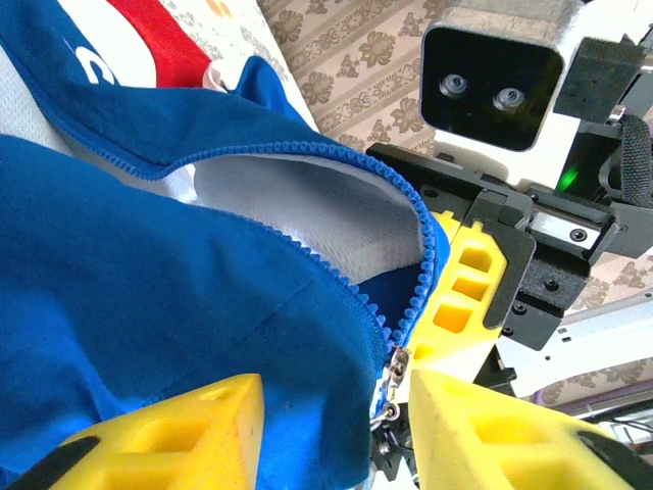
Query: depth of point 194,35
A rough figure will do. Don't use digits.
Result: forty-six centimetres
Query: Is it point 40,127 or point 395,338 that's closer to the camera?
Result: point 395,338
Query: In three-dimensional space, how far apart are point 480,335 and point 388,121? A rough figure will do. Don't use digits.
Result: sixty-nine centimetres
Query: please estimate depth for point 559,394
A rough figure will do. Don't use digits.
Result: sixty-five centimetres
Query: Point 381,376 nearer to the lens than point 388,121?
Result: yep
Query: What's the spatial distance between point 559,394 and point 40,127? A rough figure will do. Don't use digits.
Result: seventy-six centimetres
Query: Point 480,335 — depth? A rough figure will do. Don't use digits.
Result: twelve centimetres
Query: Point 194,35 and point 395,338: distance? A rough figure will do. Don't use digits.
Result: forty-seven centimetres
